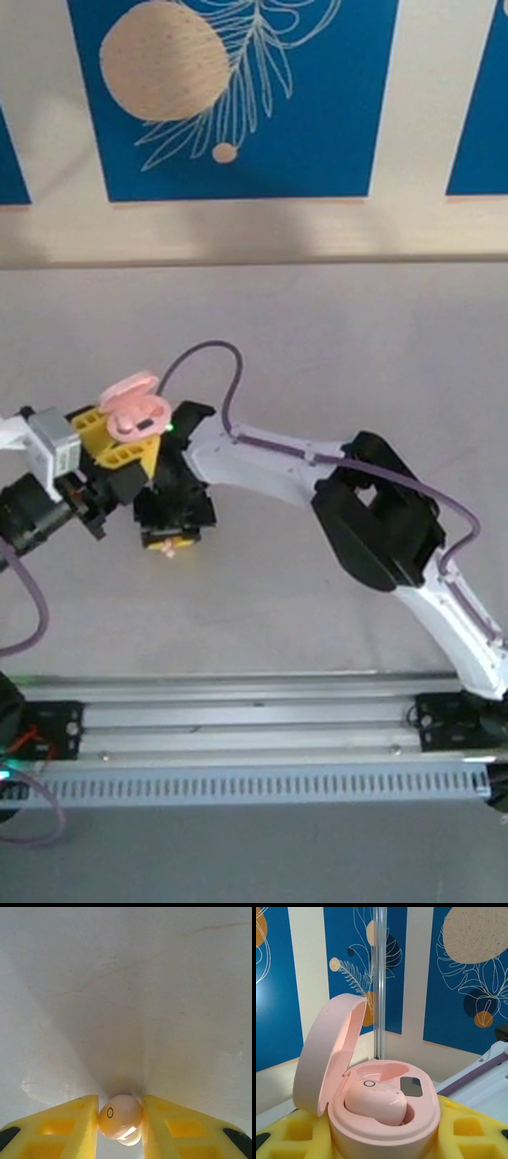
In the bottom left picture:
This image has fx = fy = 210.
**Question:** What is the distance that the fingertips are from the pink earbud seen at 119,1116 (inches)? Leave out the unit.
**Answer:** 0.4

